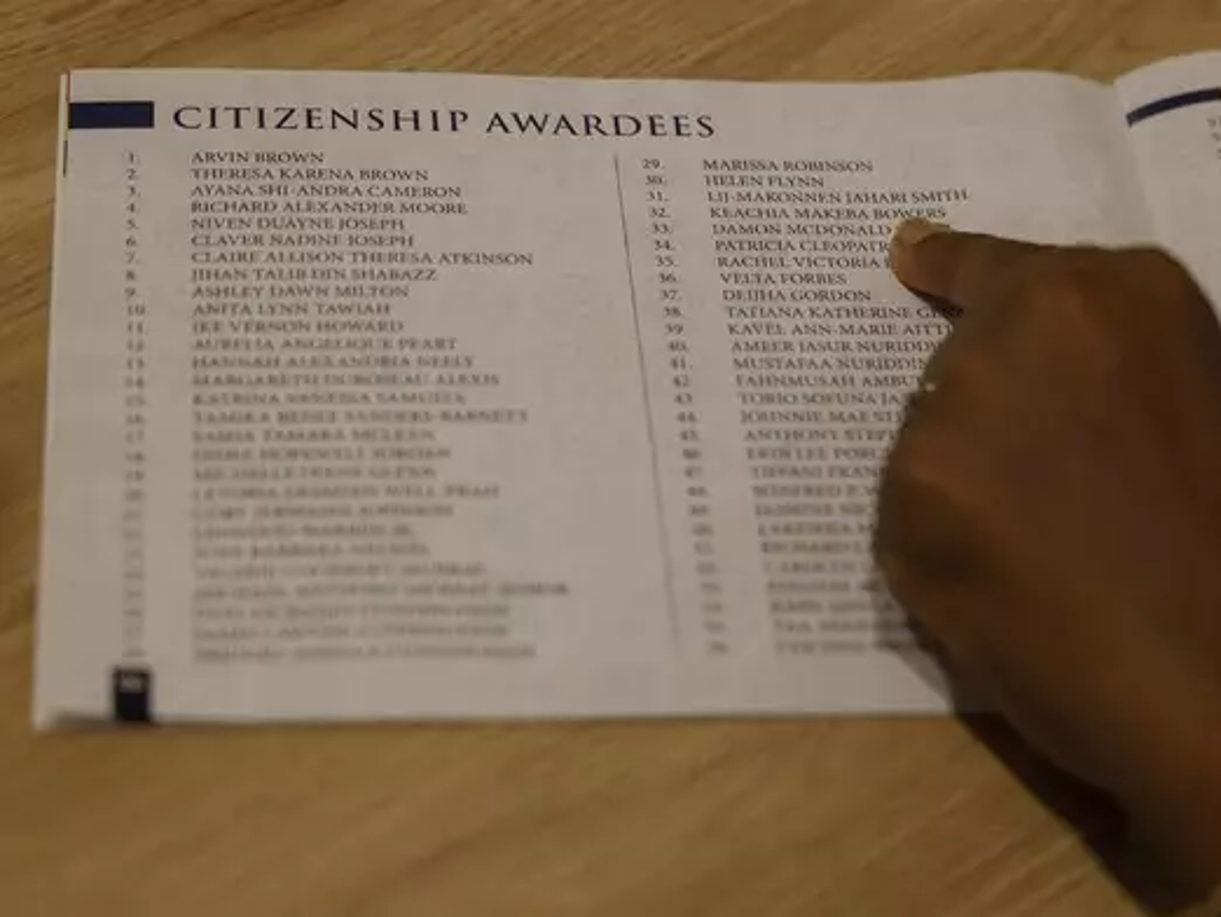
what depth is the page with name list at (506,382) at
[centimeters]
62.9 centimeters
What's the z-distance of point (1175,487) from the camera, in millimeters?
586 millimeters
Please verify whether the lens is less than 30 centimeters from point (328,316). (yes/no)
no
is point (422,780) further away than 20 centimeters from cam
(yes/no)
yes
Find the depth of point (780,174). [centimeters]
67.1 centimeters
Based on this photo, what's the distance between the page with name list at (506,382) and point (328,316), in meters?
0.037 meters
